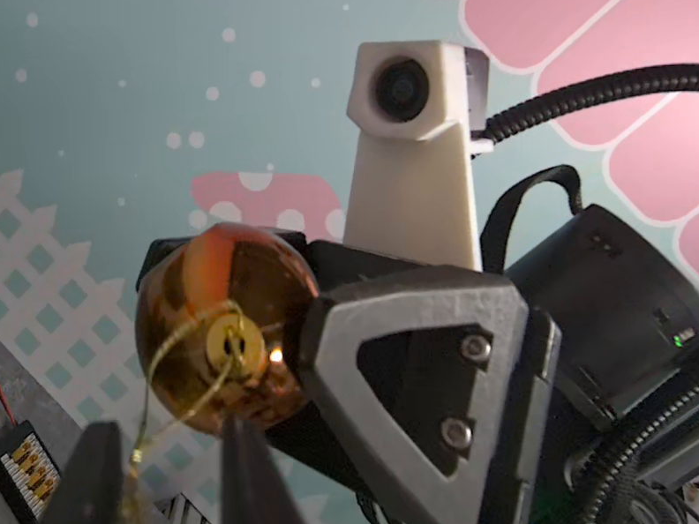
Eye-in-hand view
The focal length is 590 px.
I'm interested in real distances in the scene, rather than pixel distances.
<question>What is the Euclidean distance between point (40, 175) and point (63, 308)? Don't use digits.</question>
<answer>sixteen centimetres</answer>
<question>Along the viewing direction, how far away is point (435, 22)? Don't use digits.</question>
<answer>sixty-two centimetres</answer>
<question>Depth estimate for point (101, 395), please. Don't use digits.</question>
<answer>seventy-four centimetres</answer>
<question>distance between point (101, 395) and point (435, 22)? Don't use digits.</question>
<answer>fifty-seven centimetres</answer>
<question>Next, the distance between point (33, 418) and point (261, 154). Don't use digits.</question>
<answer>forty centimetres</answer>
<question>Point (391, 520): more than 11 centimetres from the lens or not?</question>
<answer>yep</answer>
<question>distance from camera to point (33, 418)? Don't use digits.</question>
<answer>sixty-eight centimetres</answer>
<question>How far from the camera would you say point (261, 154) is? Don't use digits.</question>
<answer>sixty-five centimetres</answer>
